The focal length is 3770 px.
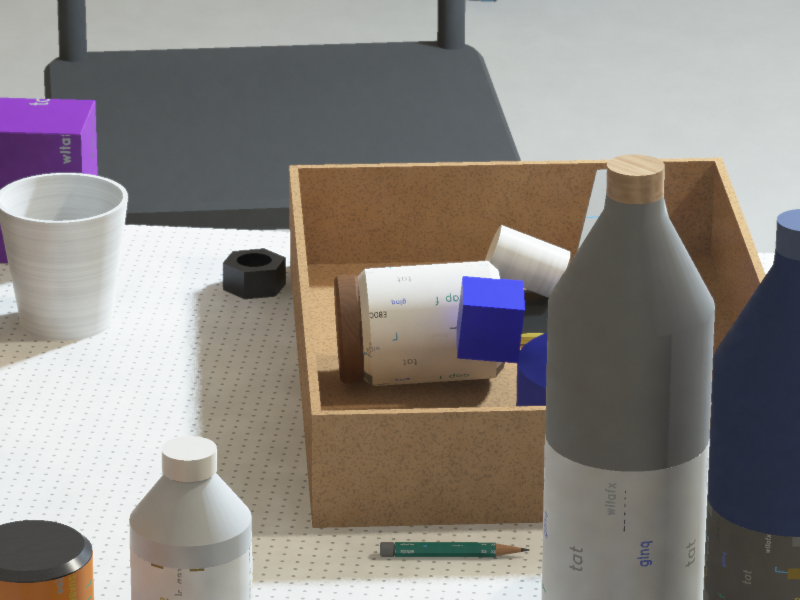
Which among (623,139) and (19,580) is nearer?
(19,580)

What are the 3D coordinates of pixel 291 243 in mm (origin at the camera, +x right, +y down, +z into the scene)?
(-74, -39, 2578)

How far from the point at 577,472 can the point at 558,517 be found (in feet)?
0.114

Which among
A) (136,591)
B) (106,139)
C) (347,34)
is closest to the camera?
(136,591)

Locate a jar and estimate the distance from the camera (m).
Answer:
(405, 325), 2.392 m

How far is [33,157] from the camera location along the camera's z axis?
2.591 metres

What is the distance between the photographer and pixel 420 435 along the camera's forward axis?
223.9 cm

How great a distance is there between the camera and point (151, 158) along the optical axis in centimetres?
351.2

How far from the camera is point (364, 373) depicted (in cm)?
241.3

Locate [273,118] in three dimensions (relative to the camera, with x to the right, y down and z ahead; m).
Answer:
(-0.121, -0.174, 3.609)

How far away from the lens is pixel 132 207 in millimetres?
3408

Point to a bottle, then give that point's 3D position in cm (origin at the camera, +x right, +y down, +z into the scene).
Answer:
(190, 531), at (-11.3, 12.5, 202.9)

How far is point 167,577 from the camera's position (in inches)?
80.20

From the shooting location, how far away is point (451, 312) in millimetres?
2394

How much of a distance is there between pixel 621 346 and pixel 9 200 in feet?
2.235

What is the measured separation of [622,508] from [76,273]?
23.81 inches

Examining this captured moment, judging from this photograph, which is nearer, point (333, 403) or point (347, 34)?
point (333, 403)

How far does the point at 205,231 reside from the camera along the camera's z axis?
8.793 feet

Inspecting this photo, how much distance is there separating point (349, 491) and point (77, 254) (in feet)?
1.054
